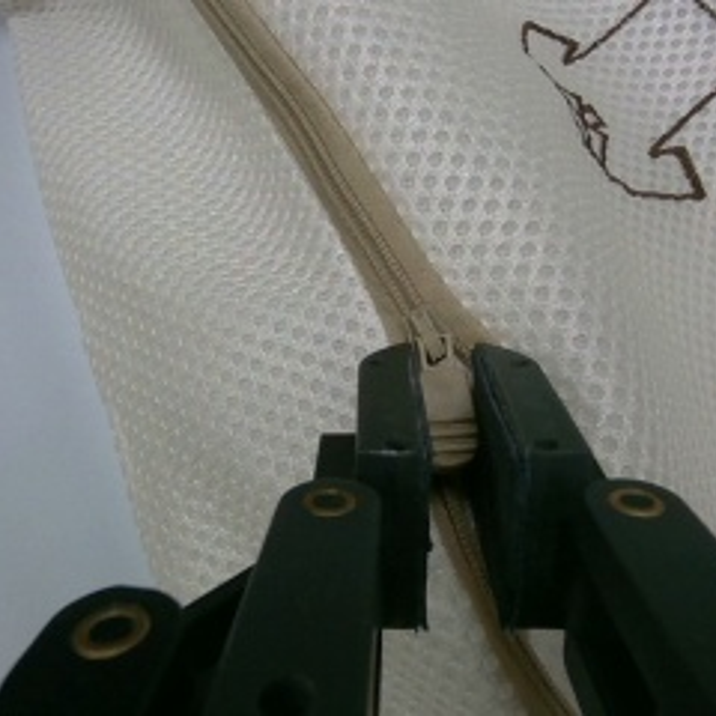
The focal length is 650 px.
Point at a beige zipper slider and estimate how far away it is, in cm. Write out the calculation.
Pixel: (443, 368)
Edge pixels: (433, 320), (460, 467)
Span in the image = sqrt((460 - 433)^2 + (467 - 320)^2) = 149 px
Real span ≈ 2.3 cm
Depth = focal length * real span / span in the image = 650 * 2.3 / 149 = 10.0 cm
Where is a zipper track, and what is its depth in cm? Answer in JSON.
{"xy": [407, 290], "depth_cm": 10.3}
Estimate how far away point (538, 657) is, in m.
0.09
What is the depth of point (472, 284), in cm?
10.4
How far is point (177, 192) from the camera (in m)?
0.15
